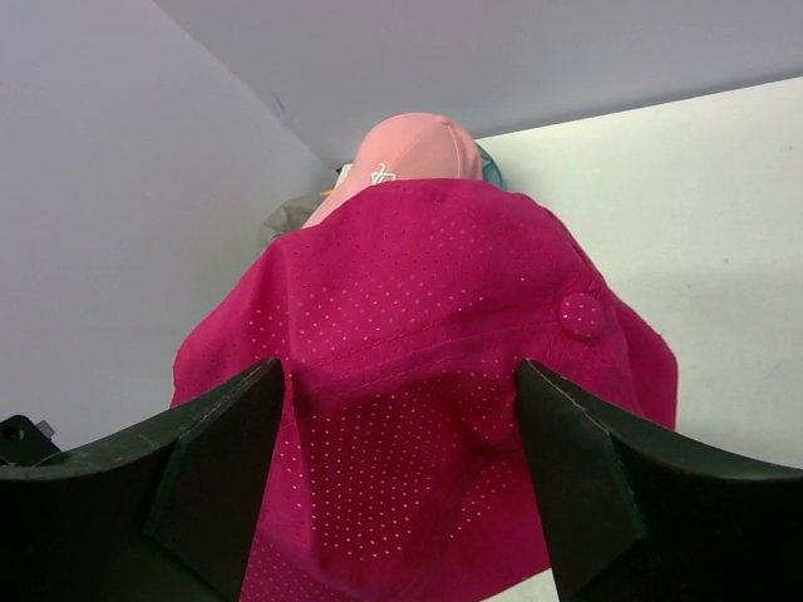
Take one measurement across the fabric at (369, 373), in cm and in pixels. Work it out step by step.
True size ~ 13.8 cm
Edge pixels: (265, 253), (540, 570)
Size in pixels = sqrt((540 - 265)**2 + (570 - 253)**2) = 420 px
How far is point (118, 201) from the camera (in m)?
0.668
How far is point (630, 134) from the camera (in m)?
0.584
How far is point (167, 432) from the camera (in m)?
0.087
